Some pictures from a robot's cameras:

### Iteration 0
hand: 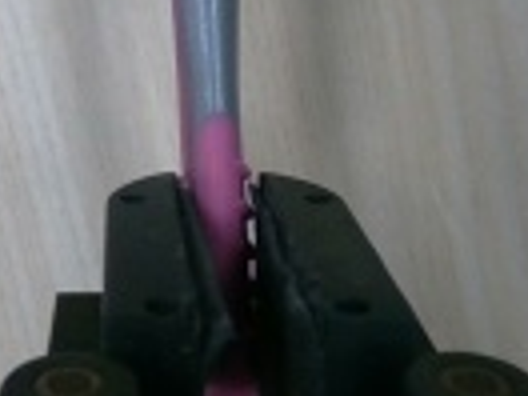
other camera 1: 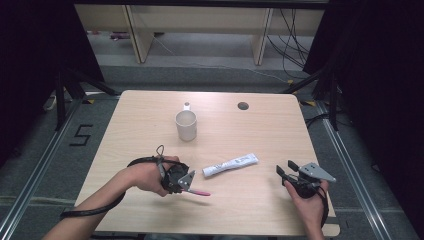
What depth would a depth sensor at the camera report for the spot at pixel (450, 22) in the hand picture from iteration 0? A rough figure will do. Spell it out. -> one hundred forty-one millimetres
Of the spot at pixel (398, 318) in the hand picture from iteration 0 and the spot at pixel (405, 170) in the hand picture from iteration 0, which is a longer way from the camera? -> the spot at pixel (405, 170) in the hand picture from iteration 0

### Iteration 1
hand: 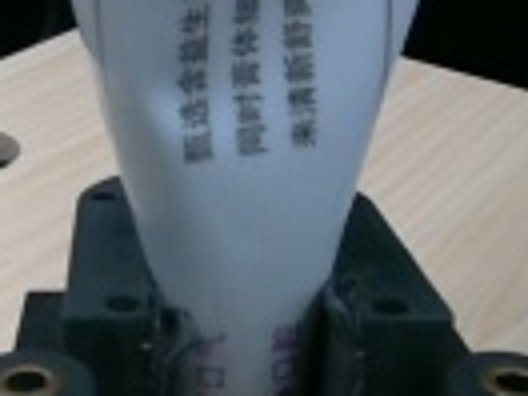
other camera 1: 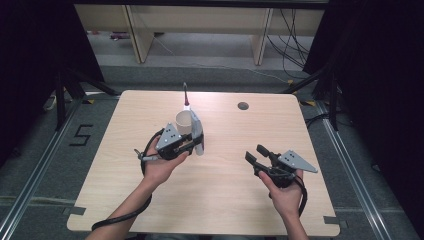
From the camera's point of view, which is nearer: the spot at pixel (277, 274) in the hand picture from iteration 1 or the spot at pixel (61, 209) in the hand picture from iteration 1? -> the spot at pixel (277, 274) in the hand picture from iteration 1
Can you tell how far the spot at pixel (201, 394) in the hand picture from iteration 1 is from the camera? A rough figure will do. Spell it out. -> eighty-six millimetres
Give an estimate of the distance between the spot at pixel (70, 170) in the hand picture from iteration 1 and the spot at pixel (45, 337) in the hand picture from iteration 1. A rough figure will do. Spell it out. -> three hundred fifty-six millimetres
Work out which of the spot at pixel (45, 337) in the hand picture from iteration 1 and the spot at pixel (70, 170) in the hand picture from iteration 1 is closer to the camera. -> the spot at pixel (45, 337) in the hand picture from iteration 1
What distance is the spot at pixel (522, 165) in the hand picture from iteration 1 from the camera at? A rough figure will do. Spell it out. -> four hundred fifty-two millimetres
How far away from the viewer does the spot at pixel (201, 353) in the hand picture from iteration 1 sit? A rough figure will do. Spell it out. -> eighty-four millimetres
